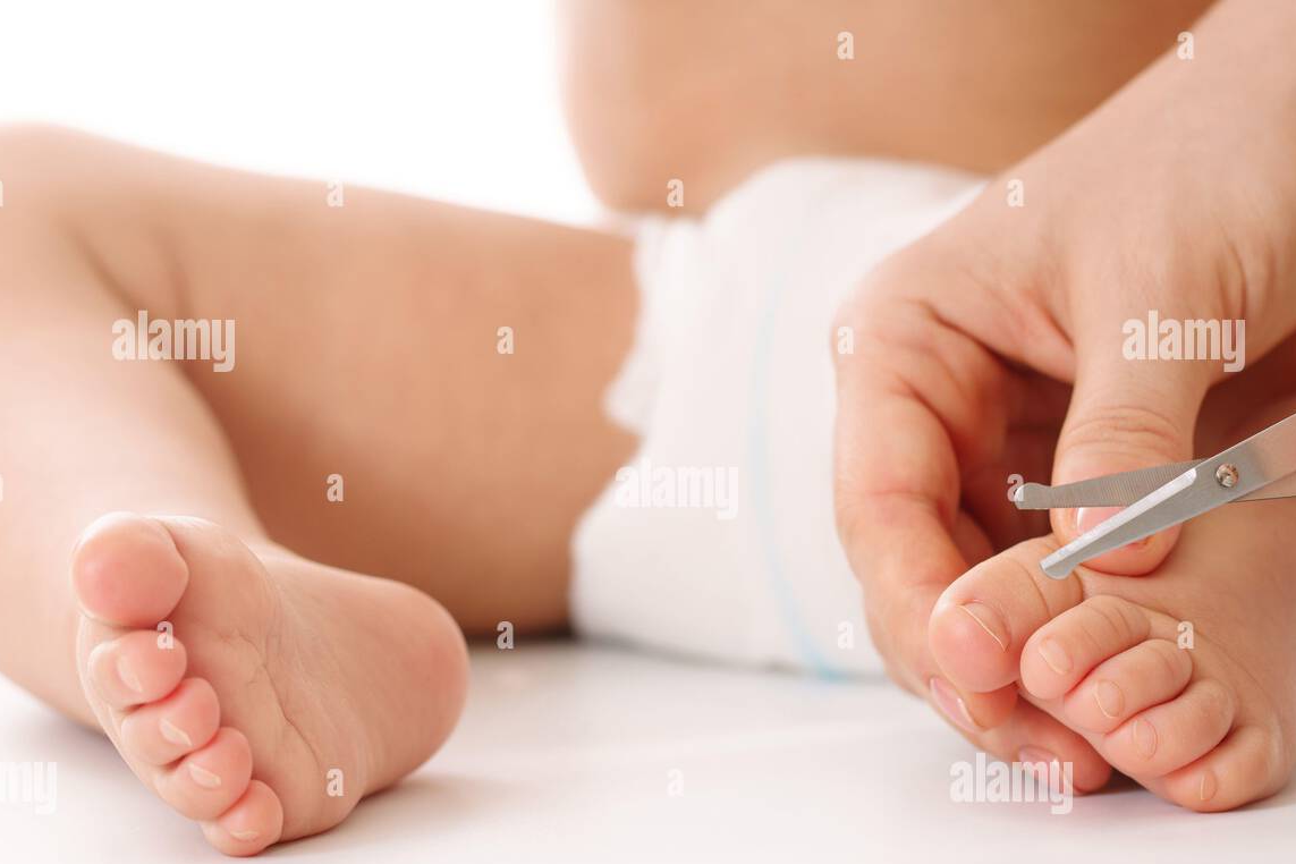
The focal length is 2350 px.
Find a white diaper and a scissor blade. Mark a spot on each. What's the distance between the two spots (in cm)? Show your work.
White diaper: at (744, 420), depth ≈ 44.3 cm
Scissor blade: at (1165, 474), depth ≈ 30.8 cm
Gap in the image plane ≈ 5.3 cm
Depth gap = 44.3 − 30.8 = 13.5 cm
Straight-line distance = √(gap in the image plane² + depth gap²) = √(5.3² + 13.5²) = 14.5 cm
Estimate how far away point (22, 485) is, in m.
0.37
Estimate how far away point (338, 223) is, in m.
0.45
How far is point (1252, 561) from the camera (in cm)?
34.3
